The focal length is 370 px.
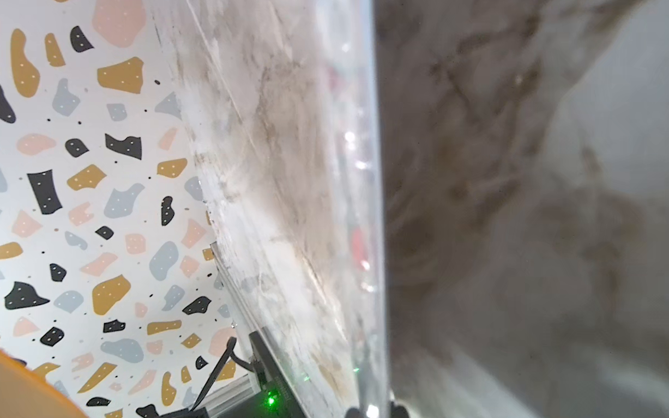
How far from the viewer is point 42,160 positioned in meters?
0.51

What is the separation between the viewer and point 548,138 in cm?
6.3

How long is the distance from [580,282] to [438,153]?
0.04m

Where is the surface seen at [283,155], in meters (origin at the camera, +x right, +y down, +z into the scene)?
(-0.025, -0.026, 0.196)

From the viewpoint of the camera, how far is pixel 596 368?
0.213ft

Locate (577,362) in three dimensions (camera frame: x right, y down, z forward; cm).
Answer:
(5.0, 2.9, 6.9)

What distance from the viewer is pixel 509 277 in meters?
0.08

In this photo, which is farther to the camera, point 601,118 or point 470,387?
point 470,387

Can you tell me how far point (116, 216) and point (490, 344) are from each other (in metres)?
0.60

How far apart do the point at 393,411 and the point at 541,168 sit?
6.2cm

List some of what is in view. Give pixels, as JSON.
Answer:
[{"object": "clear sticker sheet", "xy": [365, 147]}]

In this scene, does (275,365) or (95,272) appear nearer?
(275,365)

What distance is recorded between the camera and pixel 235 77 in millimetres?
233

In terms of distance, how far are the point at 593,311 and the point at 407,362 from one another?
84mm

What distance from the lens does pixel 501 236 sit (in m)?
0.08

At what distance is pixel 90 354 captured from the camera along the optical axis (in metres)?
0.62

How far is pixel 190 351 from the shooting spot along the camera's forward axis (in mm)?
697
